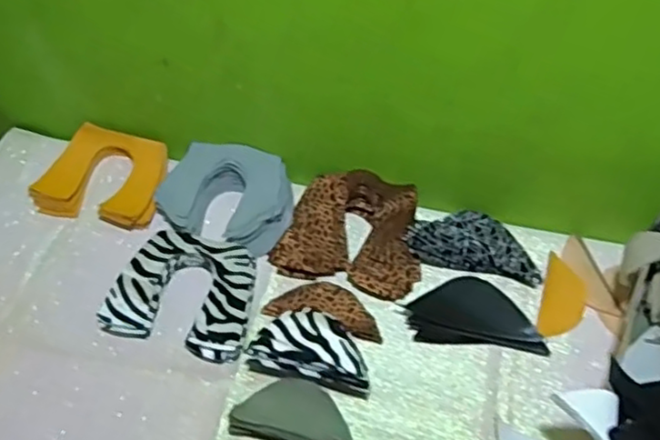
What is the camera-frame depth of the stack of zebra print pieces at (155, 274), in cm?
75.4
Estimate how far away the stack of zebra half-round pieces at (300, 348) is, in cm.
68.0
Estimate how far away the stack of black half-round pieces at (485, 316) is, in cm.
73.0
